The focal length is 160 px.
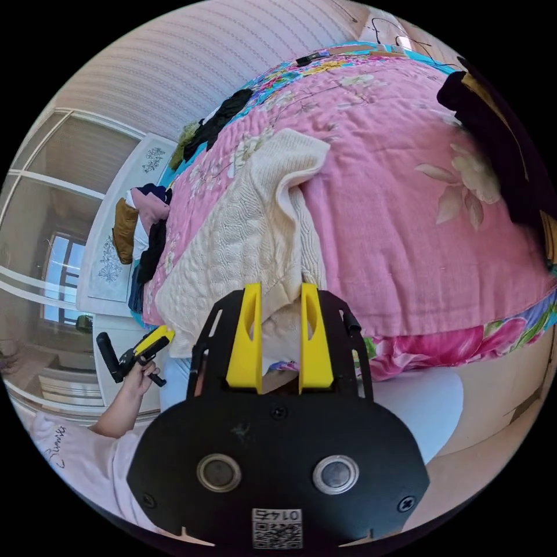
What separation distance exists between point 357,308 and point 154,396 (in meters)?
1.787

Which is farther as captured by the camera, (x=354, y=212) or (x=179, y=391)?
(x=179, y=391)

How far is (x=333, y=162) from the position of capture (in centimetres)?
16.9

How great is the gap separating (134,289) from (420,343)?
1103mm

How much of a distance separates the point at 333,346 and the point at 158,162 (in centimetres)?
195.5

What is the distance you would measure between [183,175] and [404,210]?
91.5 centimetres

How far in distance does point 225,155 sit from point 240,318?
0.527 metres

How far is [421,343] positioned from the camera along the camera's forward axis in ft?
0.387

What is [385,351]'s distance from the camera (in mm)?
145

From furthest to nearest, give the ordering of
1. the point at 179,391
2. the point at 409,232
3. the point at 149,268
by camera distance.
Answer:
the point at 149,268 > the point at 179,391 > the point at 409,232

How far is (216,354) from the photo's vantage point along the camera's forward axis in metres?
0.067

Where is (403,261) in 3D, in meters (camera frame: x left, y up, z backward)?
(-0.116, 0.021, -0.127)

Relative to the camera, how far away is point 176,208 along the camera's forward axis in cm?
53.8

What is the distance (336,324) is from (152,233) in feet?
2.378

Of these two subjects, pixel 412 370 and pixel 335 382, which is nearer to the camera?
pixel 335 382

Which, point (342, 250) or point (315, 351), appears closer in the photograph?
point (315, 351)

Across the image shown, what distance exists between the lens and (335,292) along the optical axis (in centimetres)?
16.3

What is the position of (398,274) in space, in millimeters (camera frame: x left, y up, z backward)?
(-111, 9, -129)

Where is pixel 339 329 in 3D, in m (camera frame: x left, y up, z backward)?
(-0.030, -0.023, -0.079)

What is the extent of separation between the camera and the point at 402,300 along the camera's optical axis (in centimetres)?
12.7

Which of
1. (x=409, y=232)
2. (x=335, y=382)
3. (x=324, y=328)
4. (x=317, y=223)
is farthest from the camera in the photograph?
(x=317, y=223)

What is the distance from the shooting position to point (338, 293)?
161mm

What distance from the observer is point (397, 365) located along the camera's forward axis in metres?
0.134
